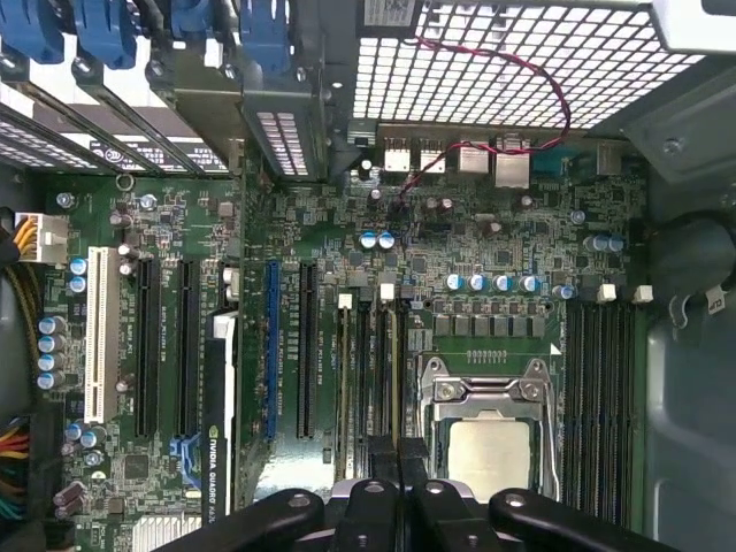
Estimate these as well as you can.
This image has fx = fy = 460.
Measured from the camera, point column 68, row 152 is 0.196 metres away.
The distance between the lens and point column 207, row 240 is 0.237 metres.
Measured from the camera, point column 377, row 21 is 0.107 metres away.
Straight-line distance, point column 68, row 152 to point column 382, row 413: 0.191 metres.
